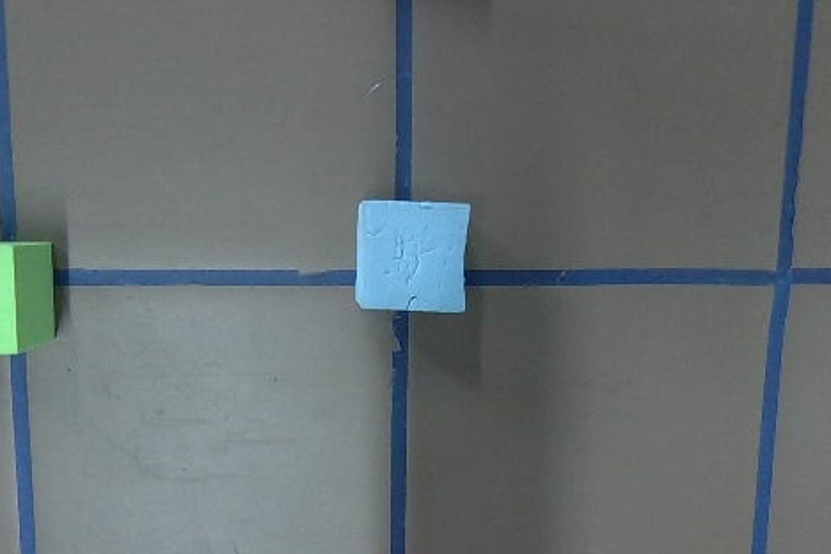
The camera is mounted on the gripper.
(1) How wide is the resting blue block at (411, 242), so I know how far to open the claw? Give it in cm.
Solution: 5.8 centimeters
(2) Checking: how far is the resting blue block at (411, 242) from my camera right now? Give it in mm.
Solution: 451 millimeters
